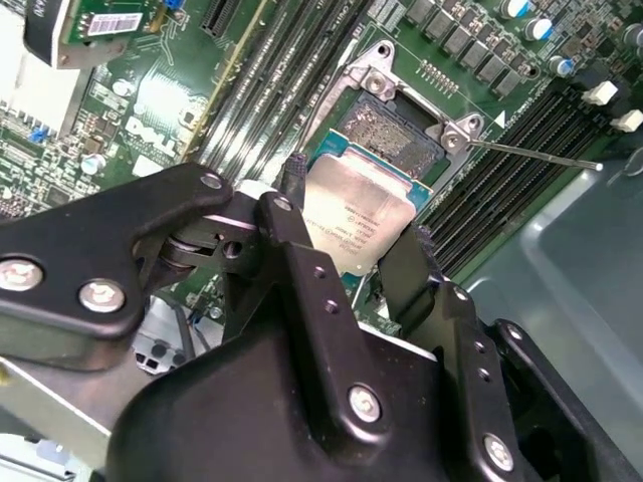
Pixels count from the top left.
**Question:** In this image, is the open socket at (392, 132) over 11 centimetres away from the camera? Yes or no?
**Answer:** Yes

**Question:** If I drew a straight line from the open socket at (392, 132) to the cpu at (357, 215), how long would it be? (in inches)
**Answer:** 2.6 inches

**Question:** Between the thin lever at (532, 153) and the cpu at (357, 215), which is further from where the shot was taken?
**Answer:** The thin lever

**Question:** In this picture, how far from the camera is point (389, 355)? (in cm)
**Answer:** 8.5 centimetres

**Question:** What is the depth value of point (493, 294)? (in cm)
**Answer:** 21.6 centimetres

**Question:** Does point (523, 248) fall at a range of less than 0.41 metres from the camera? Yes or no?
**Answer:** Yes

